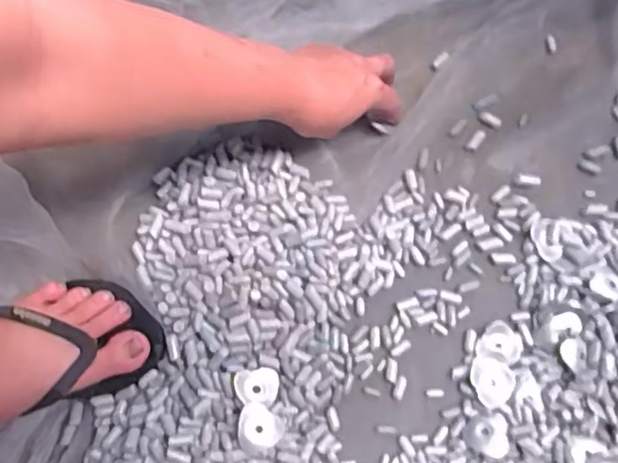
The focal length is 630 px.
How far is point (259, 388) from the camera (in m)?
0.493
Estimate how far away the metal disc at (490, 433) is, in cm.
50.7
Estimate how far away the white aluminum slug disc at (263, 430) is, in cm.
48.3
